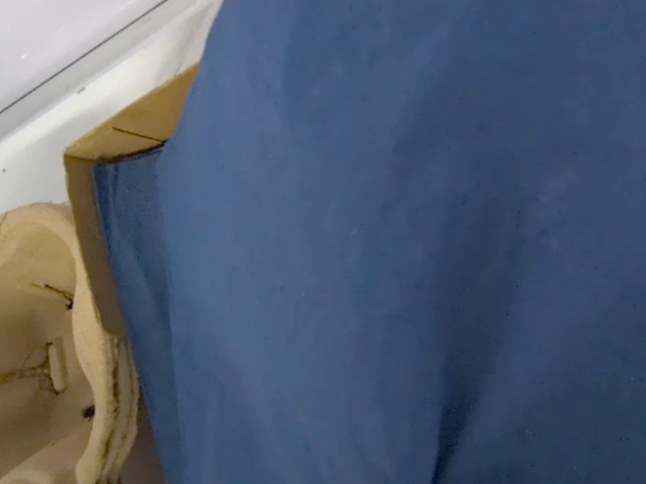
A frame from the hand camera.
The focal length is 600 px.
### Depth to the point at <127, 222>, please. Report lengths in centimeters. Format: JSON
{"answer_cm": 22.6}

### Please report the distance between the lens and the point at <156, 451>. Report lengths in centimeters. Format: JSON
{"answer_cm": 22.1}

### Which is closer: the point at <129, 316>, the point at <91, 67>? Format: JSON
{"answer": "point at <129, 316>"}

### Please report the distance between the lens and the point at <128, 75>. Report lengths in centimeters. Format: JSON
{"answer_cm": 29.5}

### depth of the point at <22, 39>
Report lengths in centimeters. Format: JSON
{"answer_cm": 31.0}

